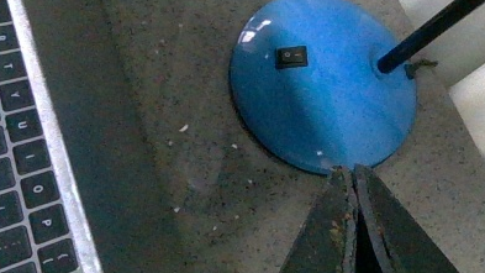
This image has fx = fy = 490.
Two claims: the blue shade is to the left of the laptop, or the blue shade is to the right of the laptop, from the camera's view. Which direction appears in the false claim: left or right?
left

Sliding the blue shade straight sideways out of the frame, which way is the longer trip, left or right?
left

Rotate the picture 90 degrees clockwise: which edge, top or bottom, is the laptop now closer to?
top

